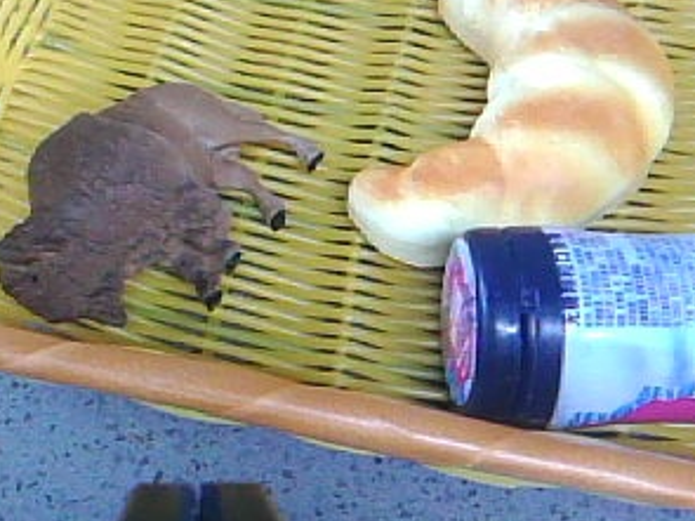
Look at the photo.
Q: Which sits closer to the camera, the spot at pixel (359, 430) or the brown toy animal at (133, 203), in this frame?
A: the spot at pixel (359, 430)
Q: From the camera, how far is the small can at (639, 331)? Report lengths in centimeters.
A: 26.6 cm
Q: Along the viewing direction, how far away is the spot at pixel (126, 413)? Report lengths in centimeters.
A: 29.0 cm
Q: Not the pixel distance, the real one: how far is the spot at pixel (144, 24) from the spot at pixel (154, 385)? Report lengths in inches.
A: 6.8 in
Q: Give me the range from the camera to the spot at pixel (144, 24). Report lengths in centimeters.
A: 35.5 cm
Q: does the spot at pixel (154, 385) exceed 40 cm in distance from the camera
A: nope
